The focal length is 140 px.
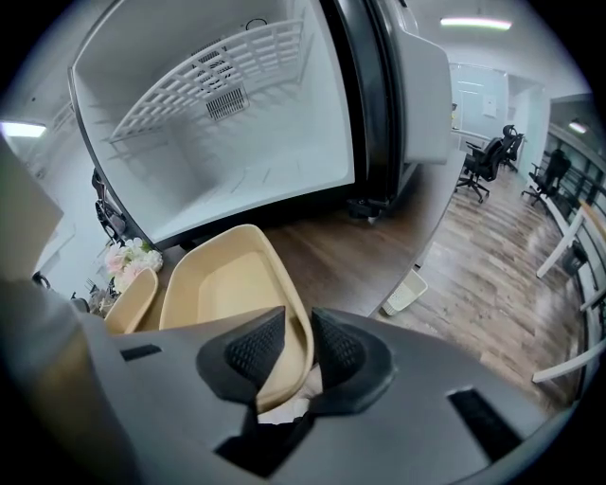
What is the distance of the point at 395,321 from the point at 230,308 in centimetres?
89.5

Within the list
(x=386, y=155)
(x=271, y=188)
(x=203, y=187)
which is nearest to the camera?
(x=386, y=155)

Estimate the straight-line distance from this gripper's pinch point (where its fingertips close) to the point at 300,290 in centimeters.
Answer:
2.9

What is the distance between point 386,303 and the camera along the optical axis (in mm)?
671

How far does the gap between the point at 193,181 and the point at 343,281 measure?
436 millimetres

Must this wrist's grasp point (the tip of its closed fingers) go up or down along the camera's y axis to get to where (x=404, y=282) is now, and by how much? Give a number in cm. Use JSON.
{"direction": "down", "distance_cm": 23.0}

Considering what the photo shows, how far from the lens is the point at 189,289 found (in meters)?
0.14

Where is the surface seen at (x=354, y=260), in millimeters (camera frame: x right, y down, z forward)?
(56, 23, 145)

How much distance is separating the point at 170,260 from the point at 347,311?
1.076 ft

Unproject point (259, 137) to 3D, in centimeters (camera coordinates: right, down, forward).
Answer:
(-9.8, -23.9, 29.3)

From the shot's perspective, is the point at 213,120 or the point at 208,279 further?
the point at 213,120

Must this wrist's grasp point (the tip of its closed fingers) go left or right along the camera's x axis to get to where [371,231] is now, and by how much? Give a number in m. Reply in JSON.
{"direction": "right", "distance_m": 0.094}

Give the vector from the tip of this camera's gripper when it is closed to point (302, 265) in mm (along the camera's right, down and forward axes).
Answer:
(8, -23, 49)

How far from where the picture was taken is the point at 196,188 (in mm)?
333

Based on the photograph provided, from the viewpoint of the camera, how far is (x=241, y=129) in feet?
0.90

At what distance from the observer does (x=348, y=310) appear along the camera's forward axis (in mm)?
110

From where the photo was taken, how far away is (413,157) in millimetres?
121

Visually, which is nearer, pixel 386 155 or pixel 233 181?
pixel 386 155

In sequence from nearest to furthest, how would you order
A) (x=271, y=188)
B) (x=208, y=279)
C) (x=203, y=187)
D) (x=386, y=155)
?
(x=386, y=155) → (x=208, y=279) → (x=271, y=188) → (x=203, y=187)

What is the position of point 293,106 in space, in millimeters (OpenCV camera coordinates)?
(-18, -296, 253)

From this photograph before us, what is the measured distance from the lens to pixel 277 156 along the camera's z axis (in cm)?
32.3

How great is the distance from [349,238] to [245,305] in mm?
139

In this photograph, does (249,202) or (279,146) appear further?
(279,146)

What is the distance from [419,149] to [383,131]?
4.8cm

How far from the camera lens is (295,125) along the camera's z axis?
0.922 feet

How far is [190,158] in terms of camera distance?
296 mm

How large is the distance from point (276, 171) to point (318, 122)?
0.12 meters
